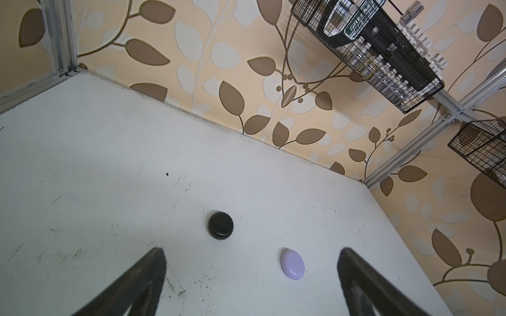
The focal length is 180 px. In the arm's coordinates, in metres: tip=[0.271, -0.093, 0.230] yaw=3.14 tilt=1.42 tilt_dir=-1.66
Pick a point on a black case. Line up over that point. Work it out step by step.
Black case: at (220, 225)
Going straight down, the gripper lands: below the image
Offset right in the image ≈ 0.043 m
Offset up in the image ≈ 0.149 m
Image right, in the arm's axes = (cos(yaw), sin(yaw)) = (cos(3.14), sin(3.14)) = (-1.000, 0.002)
Image up, in the arm's axes = (-sin(yaw), cos(yaw)) = (-0.002, -1.000)
Move = offset right · image right + offset up · image up = 0.043 · (-1.000, 0.002) + 0.149 · (-0.002, -1.000) = (-0.043, -0.149) m
Goal = tip + move = (0.271, -0.093) + (-0.043, -0.149) = (0.228, -0.242) m
Length of the move = √((-0.043)² + (-0.149)²) = 0.155 m
Lined up already (within 0.02 m)? 0.155 ≥ 0.02, so no
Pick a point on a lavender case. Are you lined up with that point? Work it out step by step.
Lavender case: at (293, 263)
Going straight down, the gripper lands: below the image
Offset right in the image ≈ 0.200 m
Offset up in the image ≈ 0.115 m
Image right, in the arm's axes = (cos(yaw), sin(yaw)) = (cos(3.14), sin(3.14)) = (-1.000, 0.002)
Image up, in the arm's axes = (-sin(yaw), cos(yaw)) = (-0.002, -1.000)
Move = offset right · image right + offset up · image up = 0.200 · (-1.000, 0.002) + 0.115 · (-0.002, -1.000) = (-0.200, -0.115) m
Goal = tip + move = (0.271, -0.093) + (-0.200, -0.115) = (0.071, -0.208) m
Length of the move = √((-0.200)² + (-0.115)²) = 0.231 m
Lined up (within 0.02 m)? 0.231 ≥ 0.02, so no
